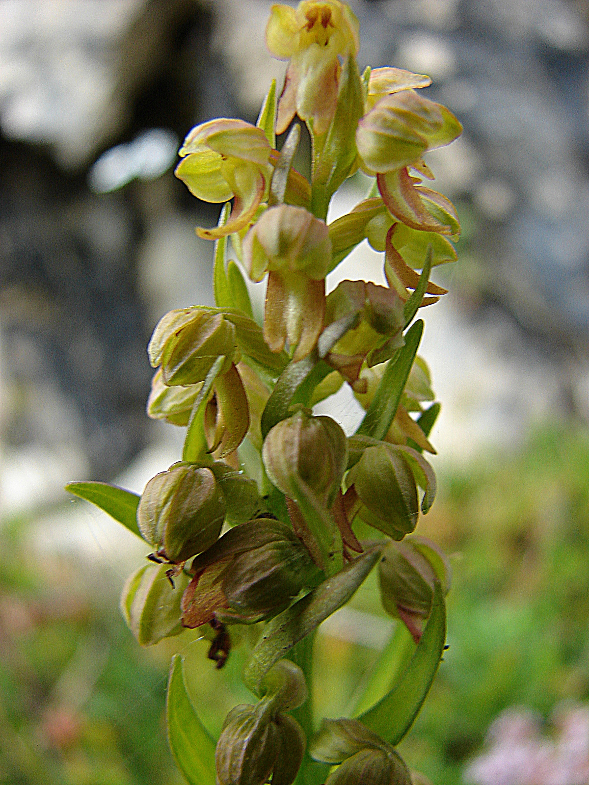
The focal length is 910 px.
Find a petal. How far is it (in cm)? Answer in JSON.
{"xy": [230, 413], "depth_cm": 5.8}
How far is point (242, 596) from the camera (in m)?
0.054
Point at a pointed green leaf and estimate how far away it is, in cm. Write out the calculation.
Location: (337, 140)
Opposite edges: (319, 217), (355, 58)
Size in the image = sqrt((355 - 319)**2 + (217 - 58)**2) = 163 px
Actual size ~ 1.0 cm
Distance from the camera = focal length * actual size / size in the image = 910 * 1.0 / 163 = 5.6 cm
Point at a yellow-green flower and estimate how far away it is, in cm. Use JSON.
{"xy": [290, 274], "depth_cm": 5.6}
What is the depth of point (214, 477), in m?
0.057
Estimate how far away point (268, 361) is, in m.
0.060
